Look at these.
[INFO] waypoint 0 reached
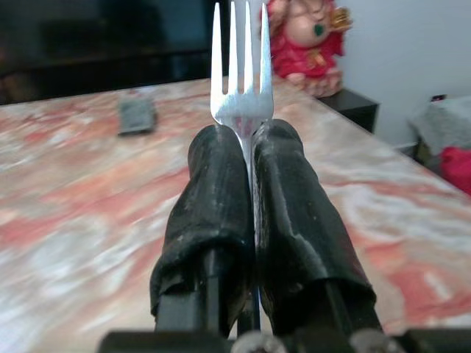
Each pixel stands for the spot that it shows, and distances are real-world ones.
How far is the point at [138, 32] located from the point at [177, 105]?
Approximately 47.7 cm.
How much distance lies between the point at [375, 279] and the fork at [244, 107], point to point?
Approximately 20.0 cm.
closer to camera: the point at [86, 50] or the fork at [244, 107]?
The fork at [244, 107].
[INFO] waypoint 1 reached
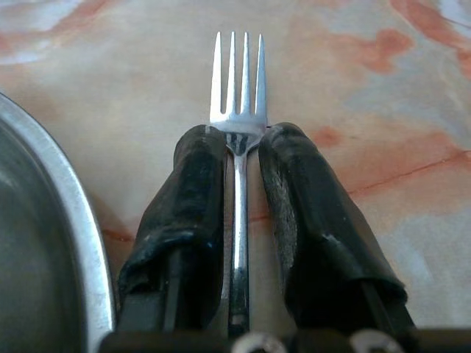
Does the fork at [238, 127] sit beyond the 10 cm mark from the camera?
Yep.
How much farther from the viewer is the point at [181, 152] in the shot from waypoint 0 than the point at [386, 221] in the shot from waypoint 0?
Approximately 15.2 cm.
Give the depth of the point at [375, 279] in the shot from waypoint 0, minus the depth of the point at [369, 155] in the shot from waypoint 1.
11.8 cm.
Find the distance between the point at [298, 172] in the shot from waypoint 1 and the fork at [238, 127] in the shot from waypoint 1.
Approximately 5.9 cm.
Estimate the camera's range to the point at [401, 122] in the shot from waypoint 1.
Approximately 13.0 cm.
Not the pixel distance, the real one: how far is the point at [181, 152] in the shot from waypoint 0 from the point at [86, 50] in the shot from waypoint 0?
Approximately 73.6 cm.
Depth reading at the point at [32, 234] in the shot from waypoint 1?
Approximately 8.9 cm.
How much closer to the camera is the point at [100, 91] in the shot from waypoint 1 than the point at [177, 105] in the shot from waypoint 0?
51.0 cm.
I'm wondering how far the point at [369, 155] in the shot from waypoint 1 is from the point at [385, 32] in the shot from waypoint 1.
Approximately 9.3 cm.
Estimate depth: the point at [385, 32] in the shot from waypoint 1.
Approximately 16.7 cm.
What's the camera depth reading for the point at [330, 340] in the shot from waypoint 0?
Approximately 5.4 cm.
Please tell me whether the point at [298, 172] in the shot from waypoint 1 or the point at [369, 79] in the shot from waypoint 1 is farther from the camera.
The point at [369, 79] in the shot from waypoint 1.
